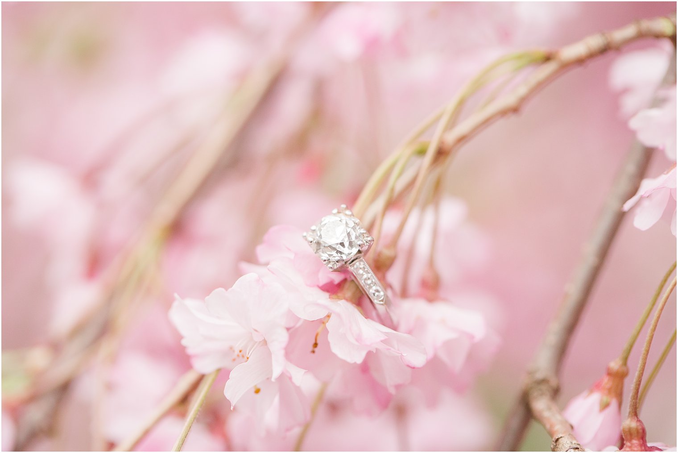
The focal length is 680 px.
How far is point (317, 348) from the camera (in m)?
0.096
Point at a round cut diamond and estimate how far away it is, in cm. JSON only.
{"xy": [337, 237], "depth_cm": 8.8}
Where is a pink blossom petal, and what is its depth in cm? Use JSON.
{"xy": [248, 374], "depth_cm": 8.8}
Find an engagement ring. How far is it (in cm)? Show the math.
Position in the image: (349, 254)
Endpoints: (324, 217), (392, 321)
Size in pixels = sqrt((392 - 324)**2 + (321 - 217)**2) = 124 px
Real size ~ 1.6 cm
Depth = focal length * real size / size in pixels = 680 * 1.6 / 124 = 8.8 cm
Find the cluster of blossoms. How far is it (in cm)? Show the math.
Position in the image: (324, 339)
Endpoints: (175, 326), (492, 352)
Size in pixels = sqrt((492 - 175)**2 + (352 - 326)**2) = 318 px
Real size ~ 4.3 cm
Depth = focal length * real size / size in pixels = 680 * 4.3 / 318 = 9.2 cm
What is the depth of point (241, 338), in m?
0.093
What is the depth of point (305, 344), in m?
0.094
